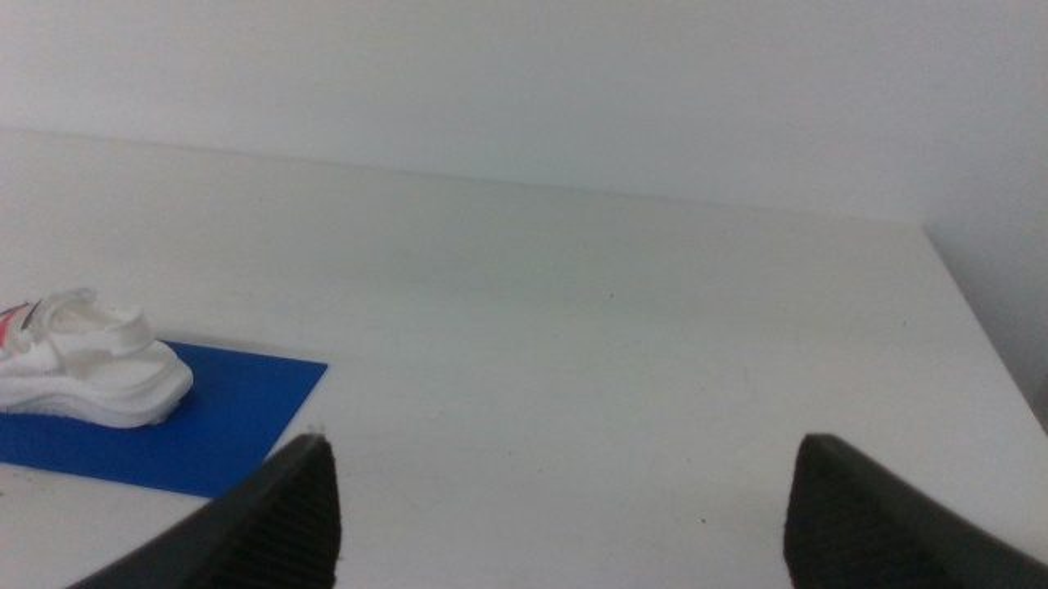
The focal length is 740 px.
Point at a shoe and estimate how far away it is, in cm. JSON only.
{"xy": [89, 368], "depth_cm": 35.0}
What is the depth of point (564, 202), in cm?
62.0
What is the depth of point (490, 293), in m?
0.49
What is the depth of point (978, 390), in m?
0.43
